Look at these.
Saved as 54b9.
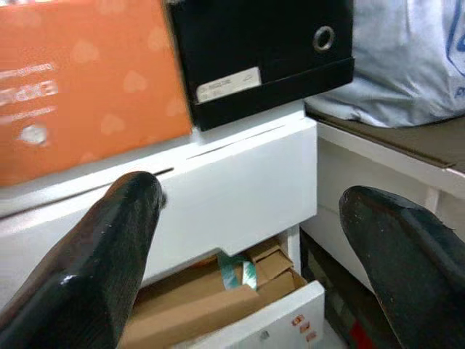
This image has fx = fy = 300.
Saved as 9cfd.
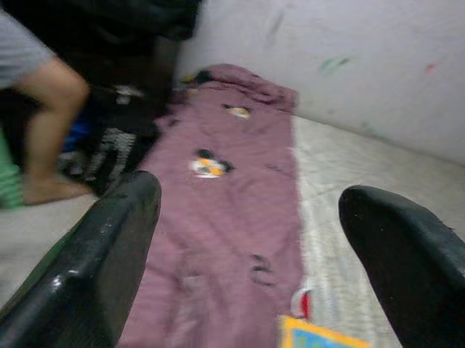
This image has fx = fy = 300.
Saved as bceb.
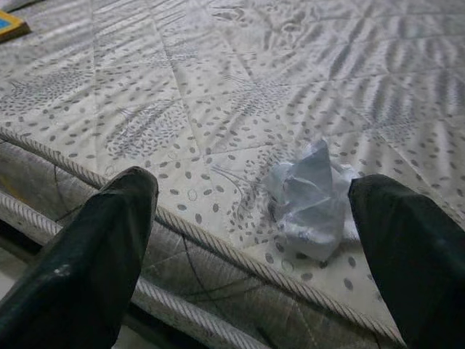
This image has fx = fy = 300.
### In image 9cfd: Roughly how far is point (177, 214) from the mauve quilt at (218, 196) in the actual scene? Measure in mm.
About 127 mm apart.

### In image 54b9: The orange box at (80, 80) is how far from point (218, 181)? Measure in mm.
Straight line: 158 mm.

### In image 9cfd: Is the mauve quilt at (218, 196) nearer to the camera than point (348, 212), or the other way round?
Point (348, 212) is nearer the lens.

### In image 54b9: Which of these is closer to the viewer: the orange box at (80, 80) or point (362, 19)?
The orange box at (80, 80) is the nearer one.

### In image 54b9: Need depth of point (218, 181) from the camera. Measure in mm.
About 321 mm from the camera.

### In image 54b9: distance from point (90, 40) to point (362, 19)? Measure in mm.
Estimated: 344 mm.

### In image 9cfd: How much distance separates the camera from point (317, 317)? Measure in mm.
It's roughly 503 mm from the lens.

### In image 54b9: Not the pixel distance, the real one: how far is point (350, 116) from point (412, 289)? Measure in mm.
About 396 mm.

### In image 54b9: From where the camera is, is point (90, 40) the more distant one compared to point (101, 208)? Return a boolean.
true

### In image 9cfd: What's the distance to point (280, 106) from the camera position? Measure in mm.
The camera is 1323 mm from point (280, 106).

